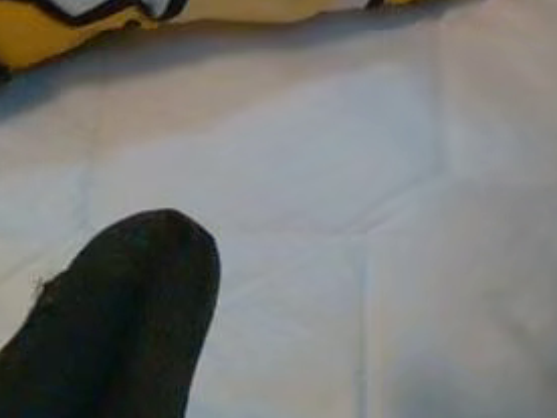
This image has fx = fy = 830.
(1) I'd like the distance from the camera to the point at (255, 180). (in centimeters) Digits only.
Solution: 28.4
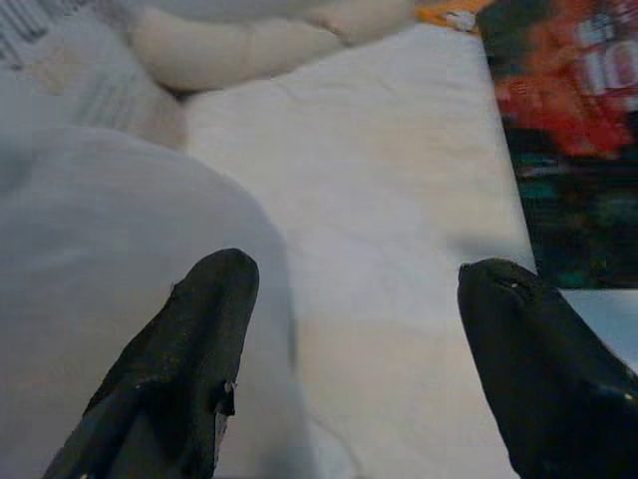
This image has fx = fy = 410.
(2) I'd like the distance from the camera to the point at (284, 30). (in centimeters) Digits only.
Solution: 100.1
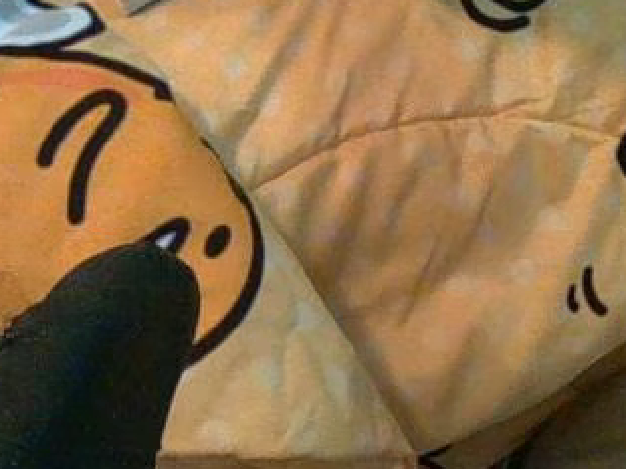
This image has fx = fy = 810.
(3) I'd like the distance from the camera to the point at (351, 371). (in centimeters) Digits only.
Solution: 31.6
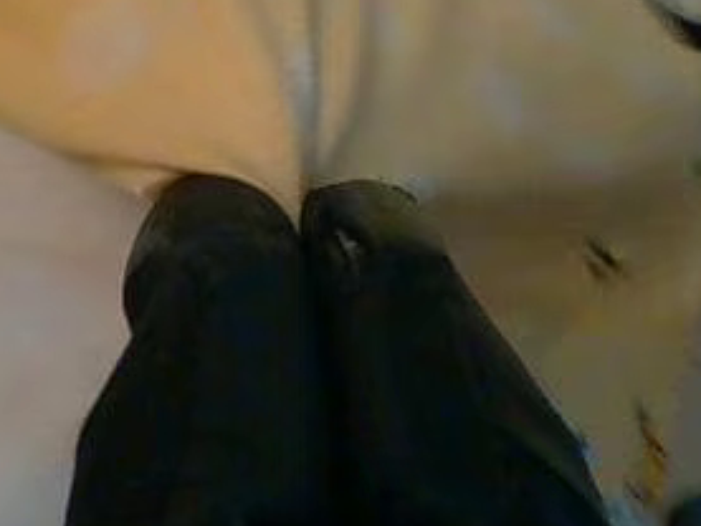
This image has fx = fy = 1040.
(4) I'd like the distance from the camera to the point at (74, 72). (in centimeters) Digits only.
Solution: 10.3
